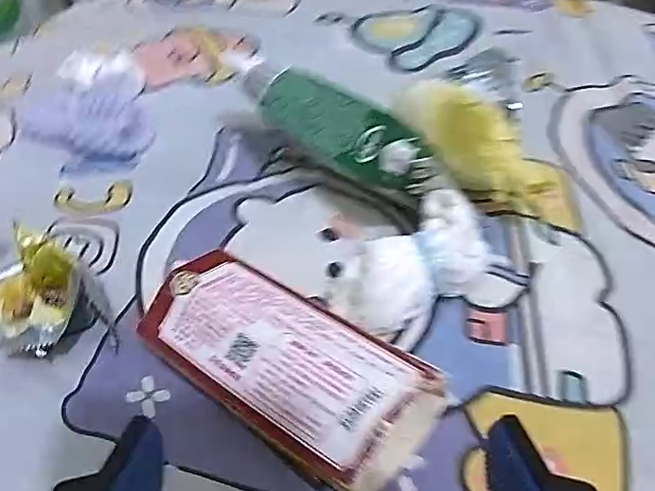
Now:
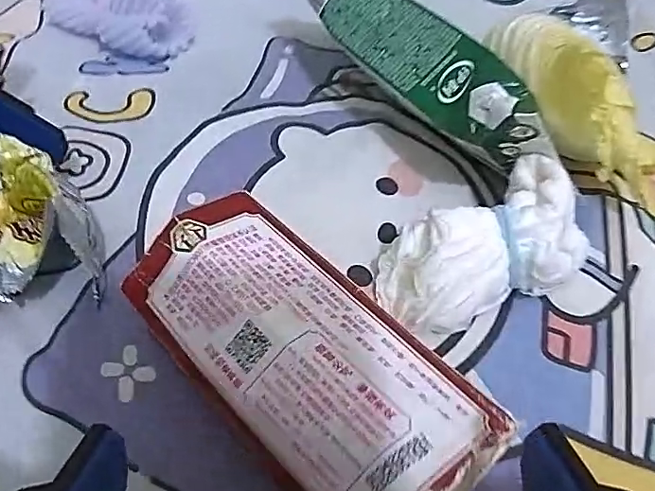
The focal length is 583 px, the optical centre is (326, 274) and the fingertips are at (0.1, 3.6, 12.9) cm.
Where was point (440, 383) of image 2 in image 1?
[384, 355]
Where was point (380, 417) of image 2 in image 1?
[344, 381]
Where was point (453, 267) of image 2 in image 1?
[385, 280]
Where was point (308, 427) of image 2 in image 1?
[293, 396]
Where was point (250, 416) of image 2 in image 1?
[250, 398]
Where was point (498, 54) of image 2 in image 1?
[400, 117]
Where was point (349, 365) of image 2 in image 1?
[316, 350]
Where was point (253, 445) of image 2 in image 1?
[255, 421]
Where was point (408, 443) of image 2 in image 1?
[366, 394]
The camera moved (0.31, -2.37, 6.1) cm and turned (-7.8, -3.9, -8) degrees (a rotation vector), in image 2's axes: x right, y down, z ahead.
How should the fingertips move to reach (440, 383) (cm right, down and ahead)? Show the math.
Same point in image 1: (384, 355)
Lens distortion: small
Corrected for the turn = (384, 355) rotated by (7.8, 3.9, 8) degrees = (417, 286)
Shift in y = 286 − 383 = -97 px
Pixels from centre = 286 − 274 = 12 px
Depth = (focal length × move down − pixels from centre × move ahead) ÷ shift = (583 × (-2.37) − 12 × 6.1) ÷ (-97) = (-1381.71 − 73.2) ÷ (-97) = -1454.91 ÷ (-97) = 15.0 cm
Right of the camera = (x − centre x) × depth ÷ focal length = (440 − 326) × 15.0 ÷ 583 = 2.9 cm
Down from the camera = (y − centre y) × depth ÷ focal length = (383 − 274) × 15.0 ÷ 583 = 2.8 cm
Offset = (right, down, depth) − fingertips = (2.9, 2.8, 15.0) − (0.1, 3.6, 12.9) = (2.8, -0.8, 2.1) cm
Would closing now pinch that exact spot? no
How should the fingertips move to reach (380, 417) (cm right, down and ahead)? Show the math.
Same point in image 1: (344, 381)
Lens distortion: small
Corrected for the turn = (344, 381) rotated by (7.8, 3.9, 8) degrees = (374, 305)
Shift in y = 305 − 417 = -112 px
Pixels from centre = 305 − 274 = 31 px
Depth = (focal length × move down − pixels from centre × move ahead) ÷ shift = (583 × (-2.37) − 31 × 6.1) ÷ (-112) = (-1381.71 − 189.1) ÷ (-112) = -1570.81 ÷ (-112) = 14.0 cm
Right of the camera = (x − centre x) × depth ÷ focal length = (380 − 326) × 14.0 ÷ 583 = 1.3 cm
Down from the camera = (y − centre y) × depth ÷ focal length = (417 − 274) × 14.0 ÷ 583 = 3.4 cm
Offset = (right, down, depth) − fingertips = (1.3, 3.4, 14.0) − (0.1, 3.6, 12.9) = (1.2, -0.2, 1.1) cm
Would closing now pinch that exact spot? maybe
